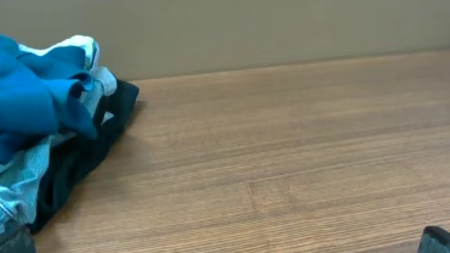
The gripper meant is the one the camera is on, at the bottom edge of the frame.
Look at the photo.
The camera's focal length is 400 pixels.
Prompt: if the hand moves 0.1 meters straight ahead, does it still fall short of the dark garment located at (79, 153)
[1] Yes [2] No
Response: 1

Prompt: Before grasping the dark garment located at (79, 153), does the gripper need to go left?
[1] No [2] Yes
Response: 2

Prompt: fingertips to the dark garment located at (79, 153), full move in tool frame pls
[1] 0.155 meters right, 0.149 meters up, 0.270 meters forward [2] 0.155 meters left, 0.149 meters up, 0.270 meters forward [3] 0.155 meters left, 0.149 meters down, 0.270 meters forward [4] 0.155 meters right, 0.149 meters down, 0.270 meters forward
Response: 3

